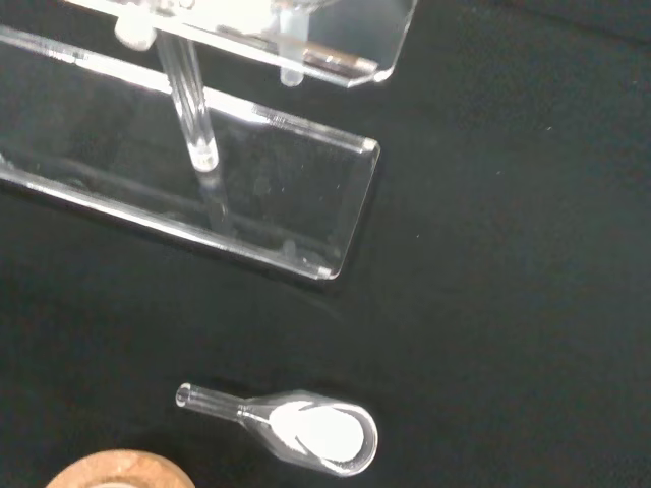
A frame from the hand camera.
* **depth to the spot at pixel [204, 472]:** 319 mm
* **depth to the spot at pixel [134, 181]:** 373 mm
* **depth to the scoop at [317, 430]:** 322 mm
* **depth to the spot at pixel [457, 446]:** 332 mm
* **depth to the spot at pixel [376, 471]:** 325 mm
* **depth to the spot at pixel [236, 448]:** 324 mm
